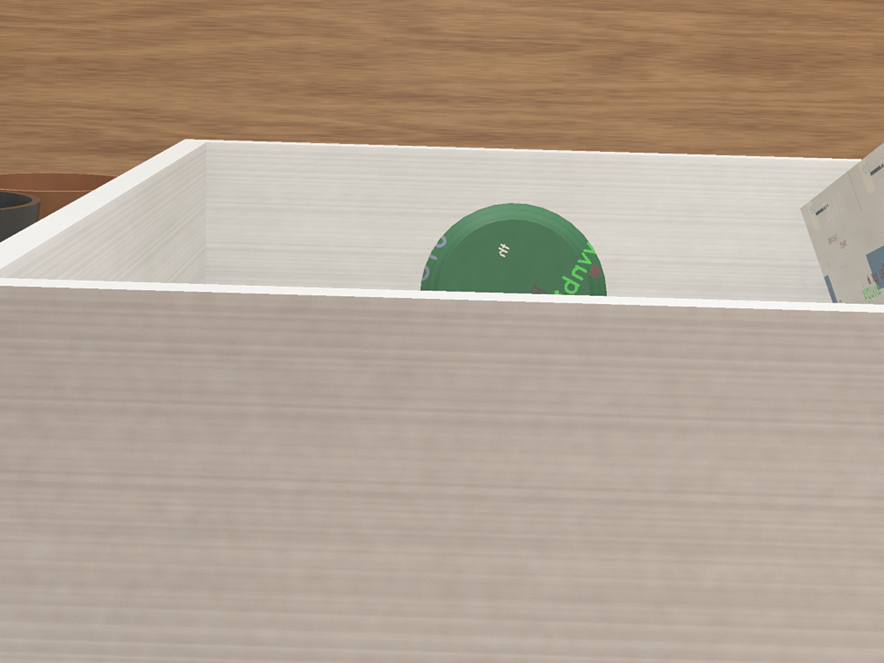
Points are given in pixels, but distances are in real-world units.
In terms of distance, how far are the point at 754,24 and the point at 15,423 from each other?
2.751 feet

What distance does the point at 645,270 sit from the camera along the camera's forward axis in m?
0.819

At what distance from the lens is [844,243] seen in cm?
71.0

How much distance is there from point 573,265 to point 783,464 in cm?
19.1

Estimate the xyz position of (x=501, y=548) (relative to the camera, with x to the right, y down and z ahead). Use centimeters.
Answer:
(1.4, 5.0, 43.8)

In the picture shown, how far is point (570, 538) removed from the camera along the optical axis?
43.7 centimetres

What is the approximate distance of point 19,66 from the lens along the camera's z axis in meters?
1.146

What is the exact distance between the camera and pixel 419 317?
1.404ft

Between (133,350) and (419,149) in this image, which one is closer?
(133,350)

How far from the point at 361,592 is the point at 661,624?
0.229 ft

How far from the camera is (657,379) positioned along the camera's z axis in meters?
0.430

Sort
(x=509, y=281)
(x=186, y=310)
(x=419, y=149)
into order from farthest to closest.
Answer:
(x=419, y=149)
(x=509, y=281)
(x=186, y=310)

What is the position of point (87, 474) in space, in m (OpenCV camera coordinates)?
(-0.081, 0.033, 0.436)

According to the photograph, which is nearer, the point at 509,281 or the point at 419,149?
the point at 509,281

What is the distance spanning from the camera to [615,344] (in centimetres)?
42.9

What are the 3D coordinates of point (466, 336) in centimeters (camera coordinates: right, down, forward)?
(0.6, 0.1, 42.9)

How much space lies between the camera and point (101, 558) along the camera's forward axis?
17.29 inches

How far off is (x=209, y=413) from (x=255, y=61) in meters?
0.753

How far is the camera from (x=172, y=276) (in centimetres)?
72.5

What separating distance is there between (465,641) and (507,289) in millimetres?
193

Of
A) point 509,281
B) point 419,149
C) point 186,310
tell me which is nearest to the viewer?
point 186,310

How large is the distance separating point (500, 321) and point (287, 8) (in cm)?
76.2
